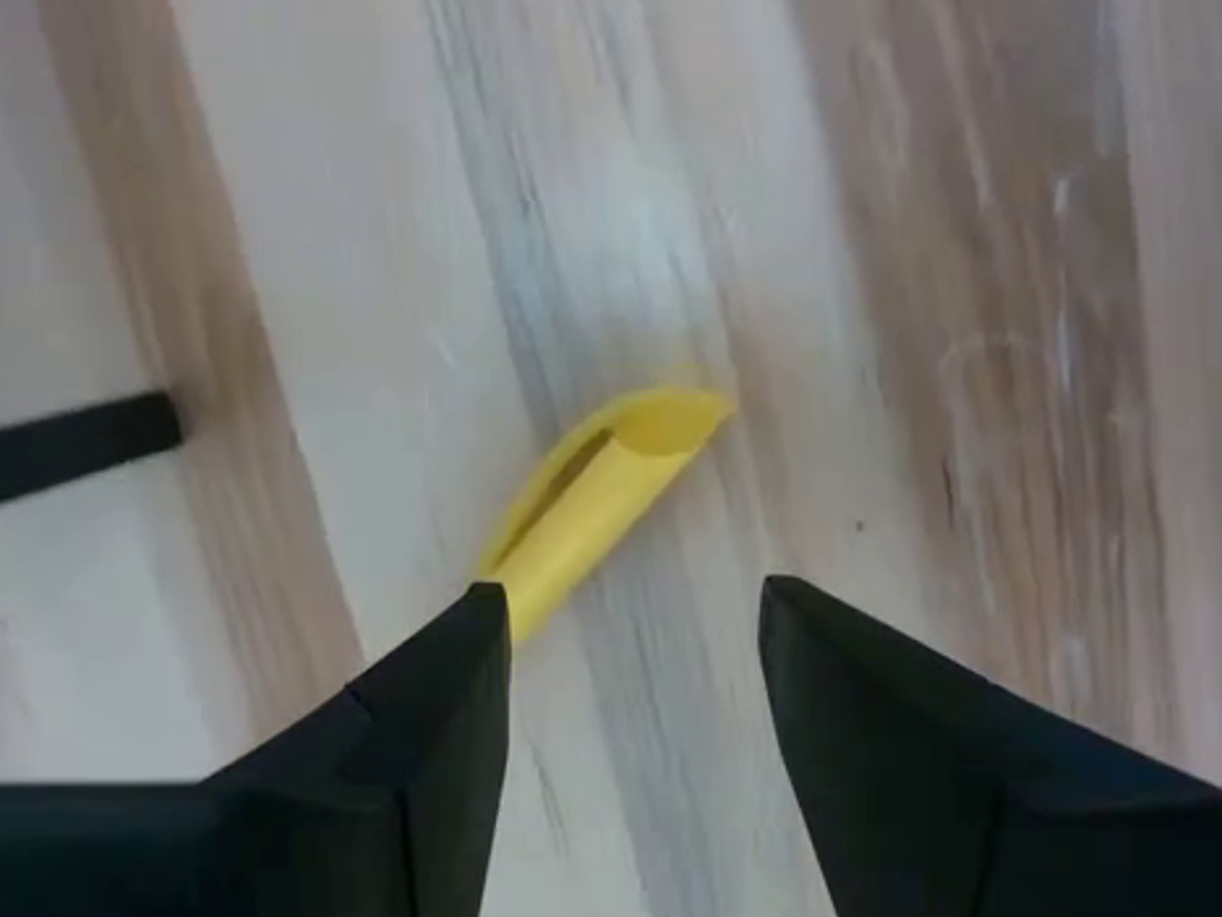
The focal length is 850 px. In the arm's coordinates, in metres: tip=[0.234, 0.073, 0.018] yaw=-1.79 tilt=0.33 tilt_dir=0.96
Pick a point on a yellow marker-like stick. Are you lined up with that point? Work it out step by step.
Yellow marker-like stick: at (596, 484)
Where the gripper would land: (680, 541)
Offset right in the image ≈ -0.013 m
Offset up in the image ≈ 0.011 m
Image right, in the arm's axes = (cos(yaw), sin(yaw)) = (cos(-1.79), sin(-1.79)) = (-0.217, -0.976)
Image up, in the arm's axes = (-sin(yaw), cos(yaw)) = (0.976, -0.217)
Move = offset right · image right + offset up · image up = -0.013 · (-0.217, -0.976) + 0.011 · (0.976, -0.217) = (0.014, 0.010) m
Goal = tip + move = (0.234, 0.073) + (0.014, 0.010) = (0.248, 0.083) m
Length of the move = √(0.014² + 0.010²) = 0.017 m
Lined up (within 0.02 m)? 0.017 < 0.02, so yes
